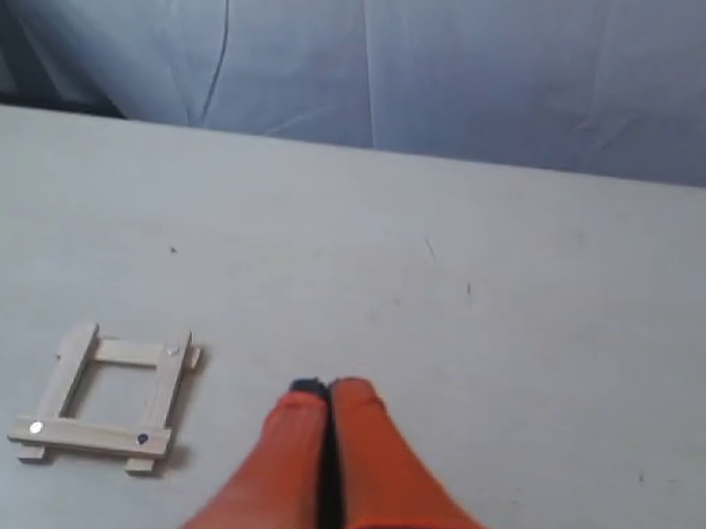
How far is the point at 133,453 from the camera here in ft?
1.45

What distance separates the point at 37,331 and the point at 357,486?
52.2 cm

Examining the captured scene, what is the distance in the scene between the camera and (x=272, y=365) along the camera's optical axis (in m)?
0.50

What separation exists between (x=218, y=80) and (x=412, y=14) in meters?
0.29

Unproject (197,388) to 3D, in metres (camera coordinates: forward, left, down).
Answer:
(0.489, 0.113, 0.090)

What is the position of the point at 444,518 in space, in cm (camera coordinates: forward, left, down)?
(7.6, -1.0, 2.8)

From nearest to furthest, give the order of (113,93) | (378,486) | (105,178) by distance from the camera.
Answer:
1. (378,486)
2. (105,178)
3. (113,93)

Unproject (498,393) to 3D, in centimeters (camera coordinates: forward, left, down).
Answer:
(47.5, -10.1, 9.0)

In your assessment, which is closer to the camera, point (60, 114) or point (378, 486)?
point (378, 486)

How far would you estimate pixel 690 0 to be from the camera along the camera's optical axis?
62.7cm

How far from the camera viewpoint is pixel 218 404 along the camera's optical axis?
47.8 centimetres

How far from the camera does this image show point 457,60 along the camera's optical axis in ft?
2.43

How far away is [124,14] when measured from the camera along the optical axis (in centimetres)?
86.2

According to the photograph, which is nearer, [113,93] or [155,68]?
[155,68]

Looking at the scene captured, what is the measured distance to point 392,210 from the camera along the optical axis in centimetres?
63.3

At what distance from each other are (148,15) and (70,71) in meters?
0.31

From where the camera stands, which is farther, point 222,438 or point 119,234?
point 119,234

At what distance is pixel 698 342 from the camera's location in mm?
500

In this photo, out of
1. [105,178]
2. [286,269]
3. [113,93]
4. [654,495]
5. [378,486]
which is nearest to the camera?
[378,486]

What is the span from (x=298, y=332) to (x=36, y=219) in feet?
1.01

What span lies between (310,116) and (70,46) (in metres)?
0.39

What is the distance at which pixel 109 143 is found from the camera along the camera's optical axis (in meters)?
0.74

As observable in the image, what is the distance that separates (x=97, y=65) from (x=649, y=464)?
86.1 cm
